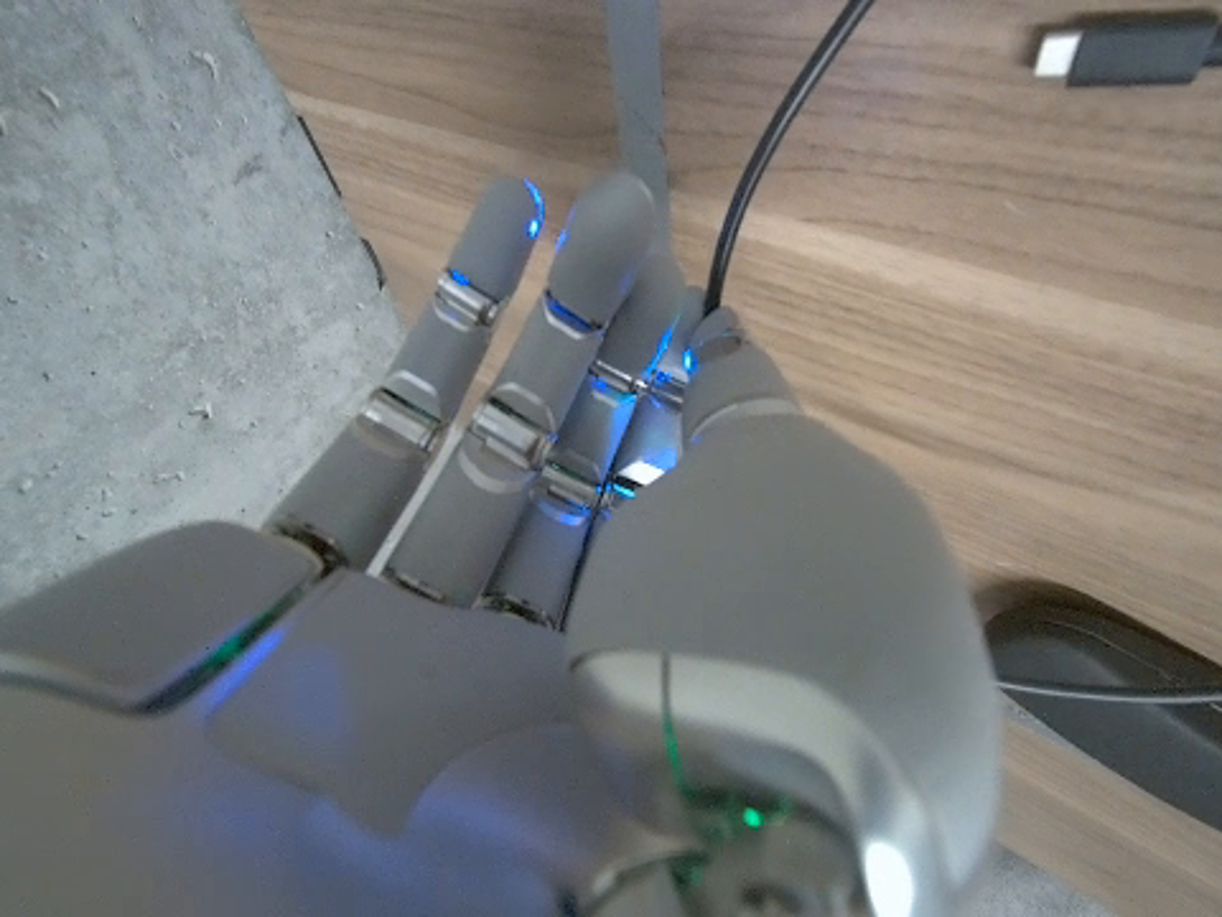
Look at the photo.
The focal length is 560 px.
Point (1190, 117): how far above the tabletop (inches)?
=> 0.0
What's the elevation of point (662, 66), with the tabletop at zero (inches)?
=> 0.0
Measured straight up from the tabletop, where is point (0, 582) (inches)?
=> 9.7
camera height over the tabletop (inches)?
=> 6.5
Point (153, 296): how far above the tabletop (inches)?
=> 4.3
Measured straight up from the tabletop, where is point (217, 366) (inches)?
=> 4.3
